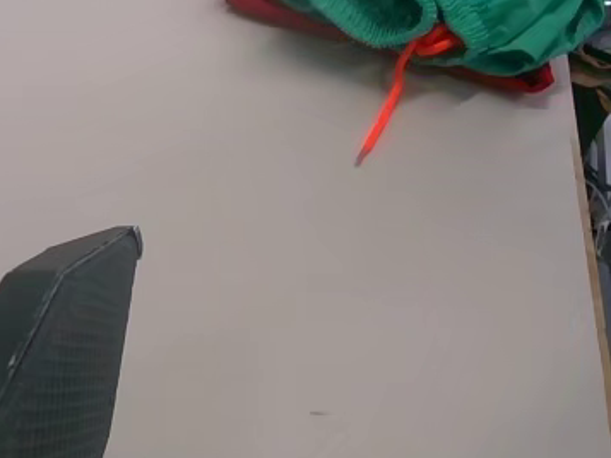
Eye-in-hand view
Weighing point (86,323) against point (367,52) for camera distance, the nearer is point (86,323).
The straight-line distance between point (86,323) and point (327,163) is 24.3 cm.
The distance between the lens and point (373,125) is 34.4 cm.
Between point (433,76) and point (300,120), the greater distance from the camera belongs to point (433,76).
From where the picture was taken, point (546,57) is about 39.0 cm away.
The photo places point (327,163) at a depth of 31.5 cm.
